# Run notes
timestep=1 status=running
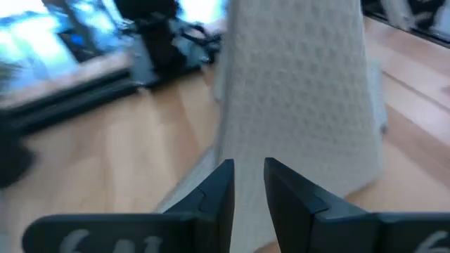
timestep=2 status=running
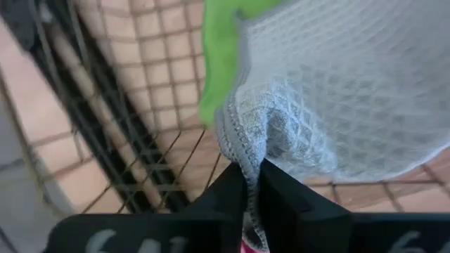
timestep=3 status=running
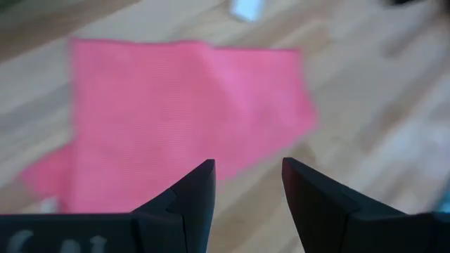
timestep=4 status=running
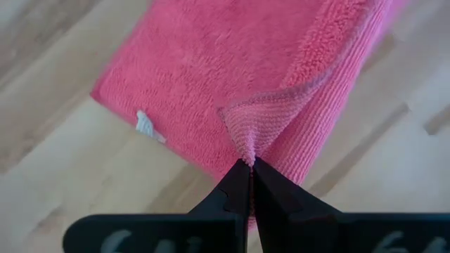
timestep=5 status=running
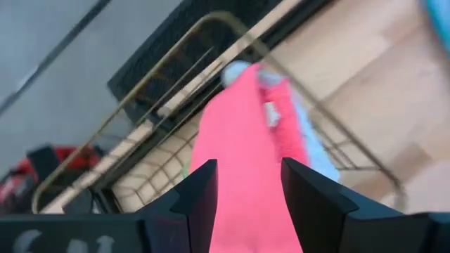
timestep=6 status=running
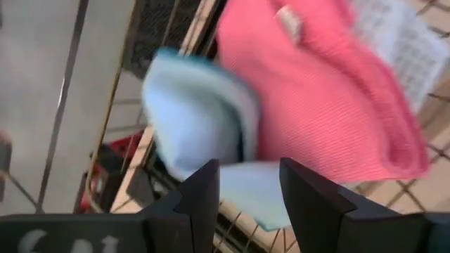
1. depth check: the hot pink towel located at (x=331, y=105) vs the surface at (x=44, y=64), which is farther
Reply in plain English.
As for the hot pink towel located at (x=331, y=105) and the surface at (x=44, y=64), the farther away is the surface at (x=44, y=64).
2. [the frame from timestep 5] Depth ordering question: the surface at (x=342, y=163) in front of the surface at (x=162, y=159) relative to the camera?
yep
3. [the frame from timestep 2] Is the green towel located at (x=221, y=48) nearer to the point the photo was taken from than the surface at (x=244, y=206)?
nope
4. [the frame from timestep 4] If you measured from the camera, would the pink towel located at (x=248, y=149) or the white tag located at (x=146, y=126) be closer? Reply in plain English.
Looking at the pink towel located at (x=248, y=149) and the white tag located at (x=146, y=126), the camera sits closer to the pink towel.
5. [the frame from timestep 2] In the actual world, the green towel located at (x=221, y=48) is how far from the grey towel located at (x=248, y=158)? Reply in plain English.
A straight line from the green towel located at (x=221, y=48) to the grey towel located at (x=248, y=158) would be 15.0 centimetres long.
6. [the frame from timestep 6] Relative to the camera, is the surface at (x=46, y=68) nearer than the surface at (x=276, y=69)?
nope
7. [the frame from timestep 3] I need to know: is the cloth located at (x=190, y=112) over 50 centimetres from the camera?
nope
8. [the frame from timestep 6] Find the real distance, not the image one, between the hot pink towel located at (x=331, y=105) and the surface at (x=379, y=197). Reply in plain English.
Straight-line distance, the hot pink towel located at (x=331, y=105) to the surface at (x=379, y=197): 15.7 centimetres.
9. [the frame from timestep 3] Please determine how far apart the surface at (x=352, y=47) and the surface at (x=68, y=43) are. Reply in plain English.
A straight line from the surface at (x=352, y=47) to the surface at (x=68, y=43) would be 39.9 centimetres long.
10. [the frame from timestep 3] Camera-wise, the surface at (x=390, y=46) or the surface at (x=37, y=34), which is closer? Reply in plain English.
Comparing the surface at (x=390, y=46) with the surface at (x=37, y=34), the nearer to the camera is the surface at (x=37, y=34).
